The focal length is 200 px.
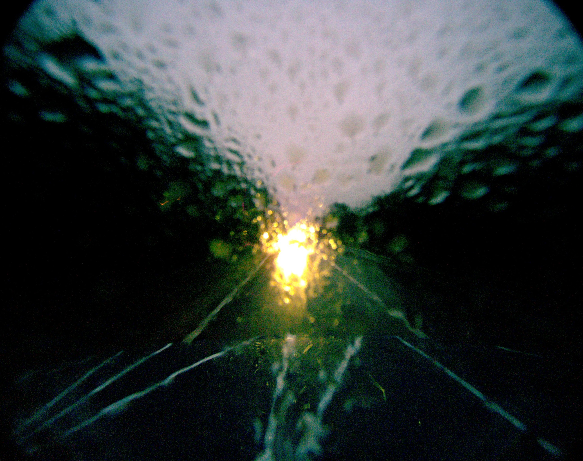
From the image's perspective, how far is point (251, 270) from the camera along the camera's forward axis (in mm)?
9322

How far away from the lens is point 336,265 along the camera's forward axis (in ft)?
31.1

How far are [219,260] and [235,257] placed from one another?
1131 mm

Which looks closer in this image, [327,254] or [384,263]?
[384,263]

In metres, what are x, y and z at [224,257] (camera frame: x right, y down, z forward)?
(-5.07, 1.86, 15.30)

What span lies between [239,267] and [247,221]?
30.6 meters

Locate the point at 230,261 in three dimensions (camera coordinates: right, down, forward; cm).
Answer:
(-391, 181, 1282)

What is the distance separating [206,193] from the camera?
20.2 meters

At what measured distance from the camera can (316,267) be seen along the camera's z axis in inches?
360

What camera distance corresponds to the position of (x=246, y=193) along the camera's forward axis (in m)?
37.7

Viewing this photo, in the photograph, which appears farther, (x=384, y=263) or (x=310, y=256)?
(x=310, y=256)

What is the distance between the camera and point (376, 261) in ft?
34.7

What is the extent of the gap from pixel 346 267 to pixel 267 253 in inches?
325

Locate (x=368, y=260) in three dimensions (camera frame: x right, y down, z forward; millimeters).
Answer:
(4084, 1497, 11010)

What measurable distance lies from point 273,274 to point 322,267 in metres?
2.42

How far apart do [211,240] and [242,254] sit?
808cm

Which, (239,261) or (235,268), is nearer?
(235,268)

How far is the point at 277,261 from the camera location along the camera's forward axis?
11.1 m

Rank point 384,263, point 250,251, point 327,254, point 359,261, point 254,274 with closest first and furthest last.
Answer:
point 254,274
point 384,263
point 359,261
point 327,254
point 250,251

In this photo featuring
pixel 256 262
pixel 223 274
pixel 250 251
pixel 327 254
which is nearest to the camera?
pixel 223 274

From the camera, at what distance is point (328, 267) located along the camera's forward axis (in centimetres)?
916

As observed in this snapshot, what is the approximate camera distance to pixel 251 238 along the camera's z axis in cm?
4109

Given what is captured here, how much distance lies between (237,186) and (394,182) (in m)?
27.3
